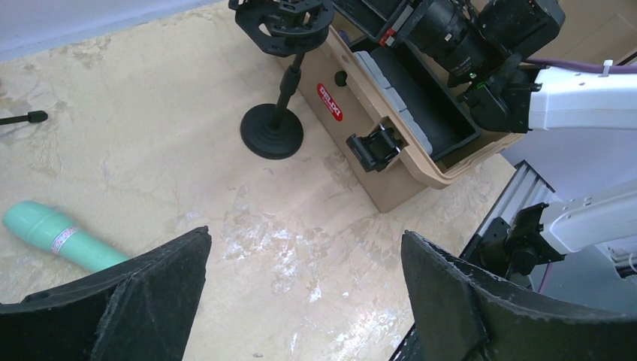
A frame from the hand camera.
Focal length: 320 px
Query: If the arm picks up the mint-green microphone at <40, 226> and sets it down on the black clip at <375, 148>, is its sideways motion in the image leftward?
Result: no
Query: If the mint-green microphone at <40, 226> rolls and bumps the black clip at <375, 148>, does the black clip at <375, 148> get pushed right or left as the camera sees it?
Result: right
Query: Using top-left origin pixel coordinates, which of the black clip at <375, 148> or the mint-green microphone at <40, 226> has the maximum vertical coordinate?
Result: the mint-green microphone
